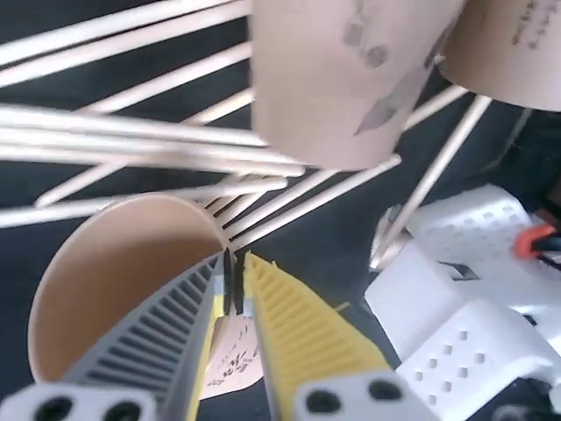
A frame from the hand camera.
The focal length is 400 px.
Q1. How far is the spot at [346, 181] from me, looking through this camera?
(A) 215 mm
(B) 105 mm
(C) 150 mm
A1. A

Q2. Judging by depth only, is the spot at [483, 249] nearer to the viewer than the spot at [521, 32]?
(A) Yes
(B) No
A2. B

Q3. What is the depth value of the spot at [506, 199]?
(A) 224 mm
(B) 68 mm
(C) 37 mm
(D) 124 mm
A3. A

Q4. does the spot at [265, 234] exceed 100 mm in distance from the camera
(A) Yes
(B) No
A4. A

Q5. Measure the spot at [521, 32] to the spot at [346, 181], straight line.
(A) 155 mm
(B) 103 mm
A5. B

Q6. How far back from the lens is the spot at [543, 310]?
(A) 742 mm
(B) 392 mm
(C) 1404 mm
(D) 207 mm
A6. D

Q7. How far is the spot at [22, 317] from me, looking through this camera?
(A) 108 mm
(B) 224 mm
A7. B

